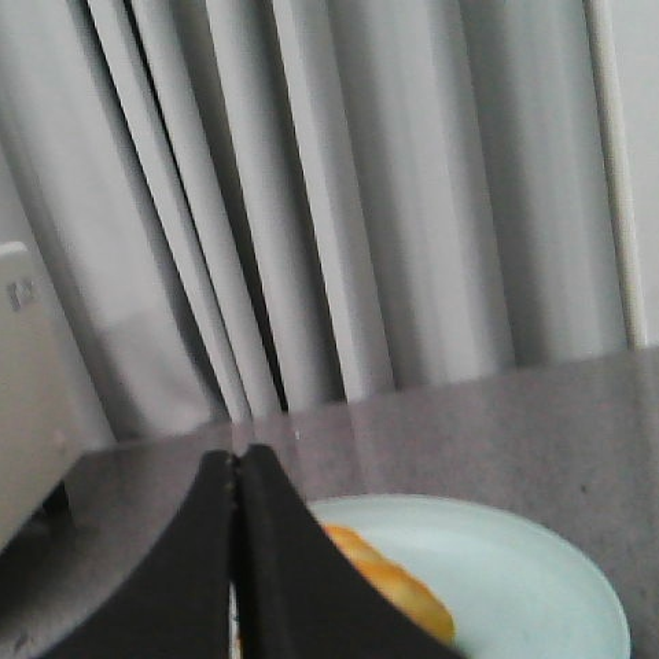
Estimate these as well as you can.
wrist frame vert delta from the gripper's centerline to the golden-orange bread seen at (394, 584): down by 11.4 cm
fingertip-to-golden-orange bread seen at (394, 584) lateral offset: right by 5.7 cm
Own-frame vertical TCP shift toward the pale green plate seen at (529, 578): down
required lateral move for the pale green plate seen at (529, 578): right
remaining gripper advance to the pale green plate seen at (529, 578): 13.6 cm
